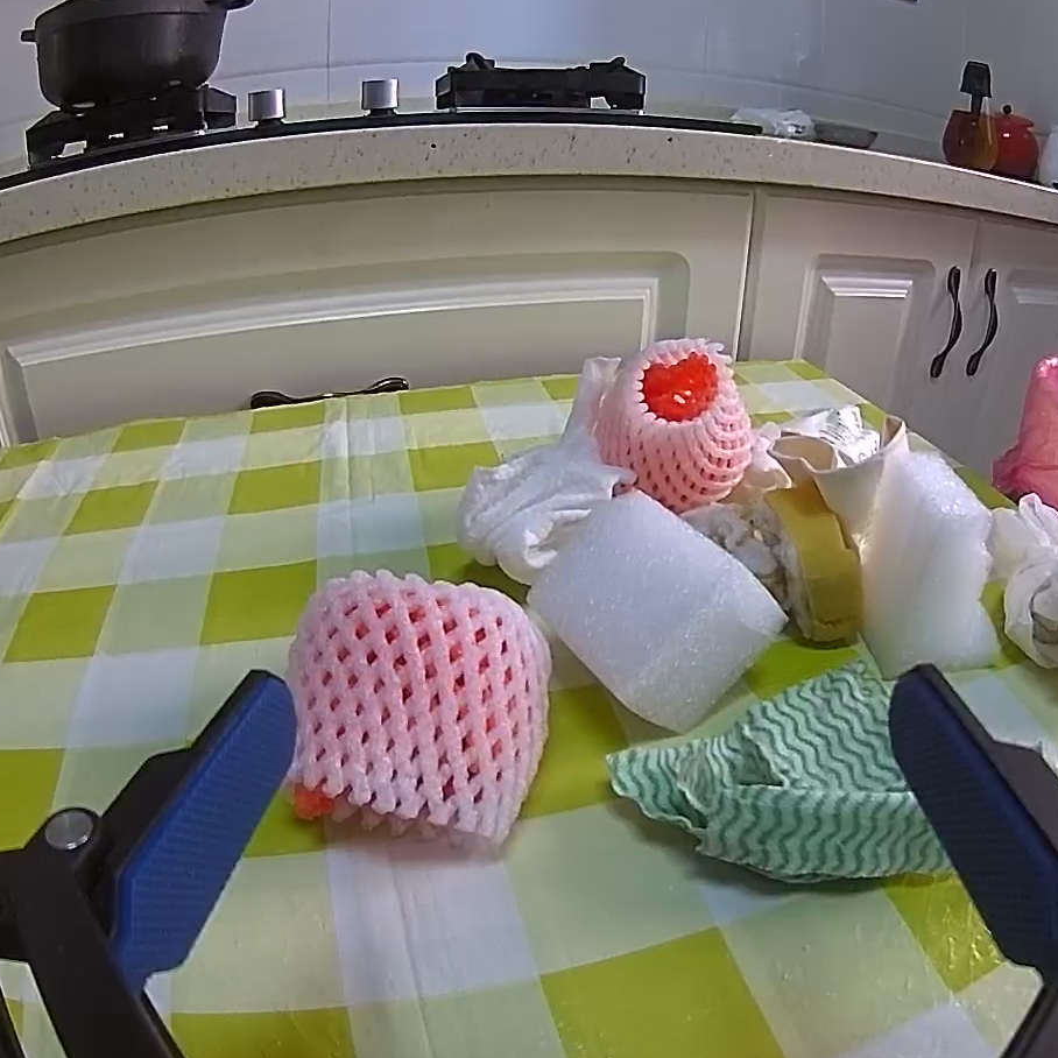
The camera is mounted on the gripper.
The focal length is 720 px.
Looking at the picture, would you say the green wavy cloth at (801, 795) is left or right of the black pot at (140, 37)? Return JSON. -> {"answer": "right"}
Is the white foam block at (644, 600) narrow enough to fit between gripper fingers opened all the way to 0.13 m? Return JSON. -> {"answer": true}
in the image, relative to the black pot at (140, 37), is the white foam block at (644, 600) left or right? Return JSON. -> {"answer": "right"}
